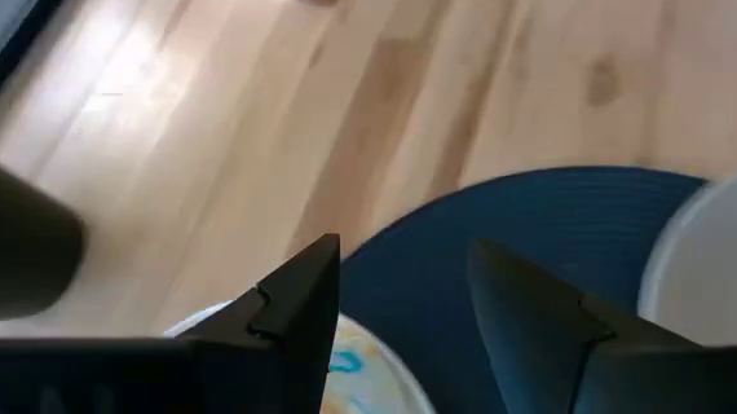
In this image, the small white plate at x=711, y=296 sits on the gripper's right.
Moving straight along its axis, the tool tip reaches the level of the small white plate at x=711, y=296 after 7 cm.
